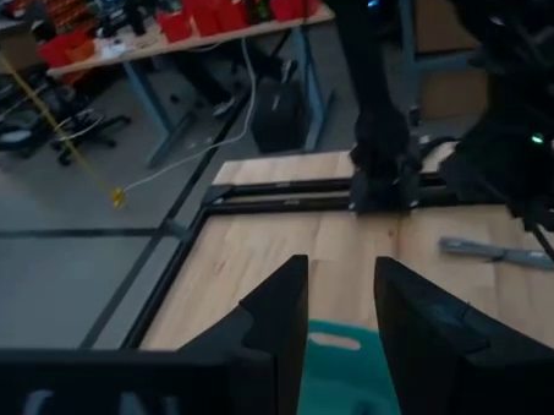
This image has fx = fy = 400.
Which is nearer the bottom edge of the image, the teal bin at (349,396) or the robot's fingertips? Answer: The teal bin at (349,396) is closer to the bottom edge than the robot's fingertips.
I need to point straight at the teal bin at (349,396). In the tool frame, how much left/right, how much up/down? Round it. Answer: Shift 1 inch right and 13 inches down.
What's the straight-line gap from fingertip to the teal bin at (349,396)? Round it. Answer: Distance is 17 inches.
